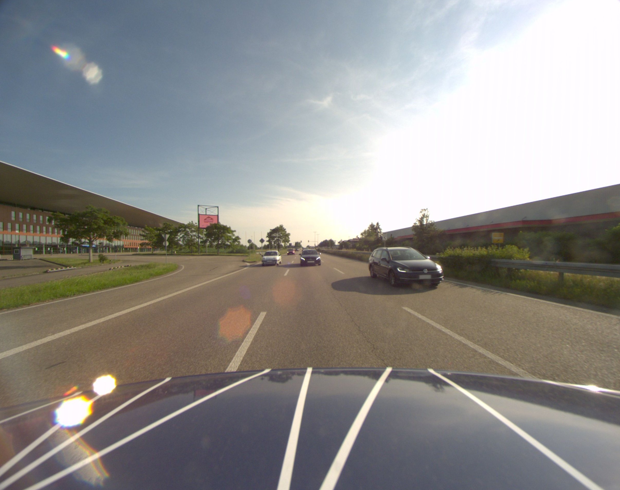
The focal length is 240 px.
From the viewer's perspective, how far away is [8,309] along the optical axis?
7284mm

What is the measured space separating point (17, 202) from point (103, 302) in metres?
118

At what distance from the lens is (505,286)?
311 inches

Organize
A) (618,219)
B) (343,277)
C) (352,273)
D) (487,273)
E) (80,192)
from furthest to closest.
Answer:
1. (80,192)
2. (618,219)
3. (352,273)
4. (343,277)
5. (487,273)

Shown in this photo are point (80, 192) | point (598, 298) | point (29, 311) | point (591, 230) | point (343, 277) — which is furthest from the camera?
point (80, 192)

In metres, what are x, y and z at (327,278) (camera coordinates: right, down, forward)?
(0.92, 1.81, 12.78)

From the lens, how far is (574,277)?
6586mm

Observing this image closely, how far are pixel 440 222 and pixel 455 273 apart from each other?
64.6m

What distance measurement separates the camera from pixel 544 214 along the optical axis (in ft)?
125

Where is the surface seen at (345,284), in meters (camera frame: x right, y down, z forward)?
(1.60, 1.78, 10.58)

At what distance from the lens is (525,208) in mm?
41342

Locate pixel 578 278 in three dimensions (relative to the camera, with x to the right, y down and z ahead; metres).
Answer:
(7.43, 0.92, 6.52)

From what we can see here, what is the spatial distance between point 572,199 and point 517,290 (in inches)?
1655

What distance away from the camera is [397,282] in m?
10.6

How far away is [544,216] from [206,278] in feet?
166

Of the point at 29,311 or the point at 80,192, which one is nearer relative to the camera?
the point at 29,311

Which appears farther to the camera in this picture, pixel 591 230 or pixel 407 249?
pixel 407 249

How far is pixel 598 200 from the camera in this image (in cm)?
3110

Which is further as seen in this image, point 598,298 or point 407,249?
point 407,249

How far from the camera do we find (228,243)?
225 feet

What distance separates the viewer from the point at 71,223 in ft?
111

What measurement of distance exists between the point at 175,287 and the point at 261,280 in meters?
4.14

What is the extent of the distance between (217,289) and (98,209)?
39.0m
